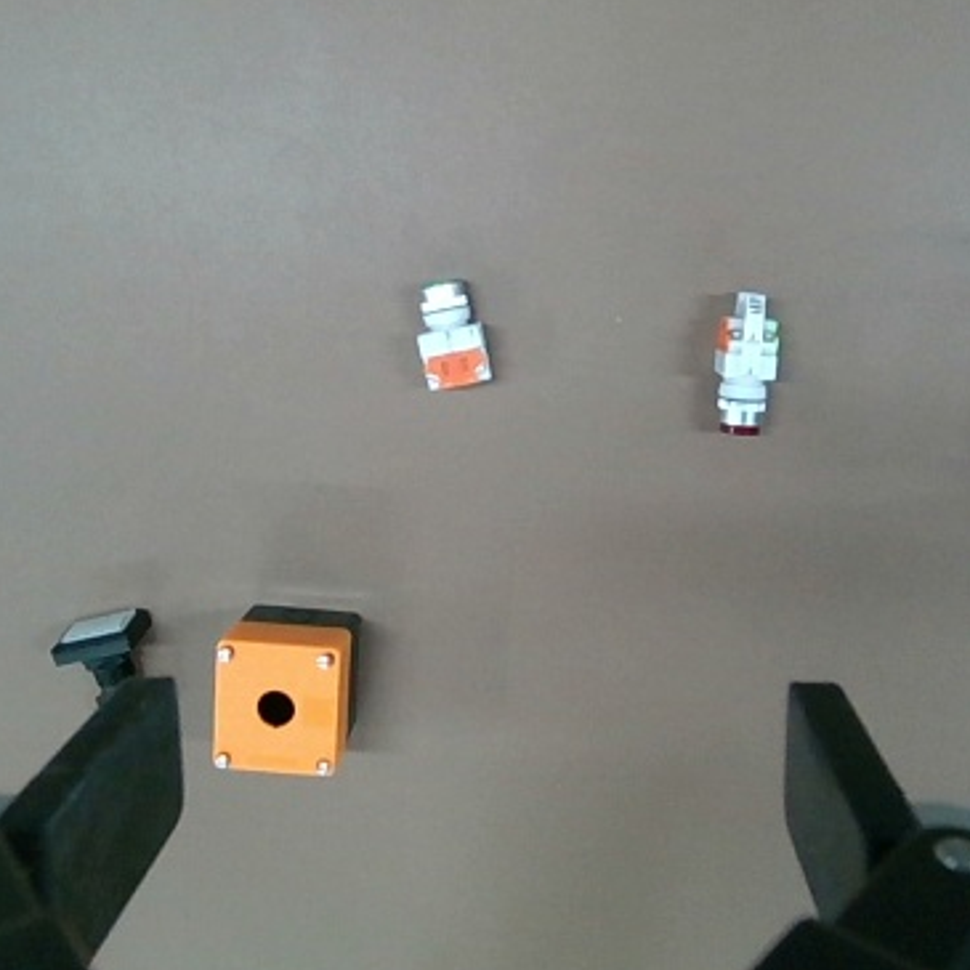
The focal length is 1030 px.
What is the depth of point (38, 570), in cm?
64.8
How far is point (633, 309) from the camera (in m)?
0.630
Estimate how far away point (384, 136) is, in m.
0.622
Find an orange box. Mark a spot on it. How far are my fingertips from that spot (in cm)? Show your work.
Where the fingertips would meet: at (483, 740), depth ≈ 16.4 cm
Orange box: at (283, 660), depth ≈ 59.1 cm
Ahead = object depth − fingertip depth = 59.1 − 16.4 = 42.7 cm
Right of the fingertips ≈ -14.2 cm
Down from the fingertips ≈ 11.5 cm
Distance = √(ahead² + right² + down²) = √(42.7² + (-14.2)² + 11.5²) = 46.4 cm
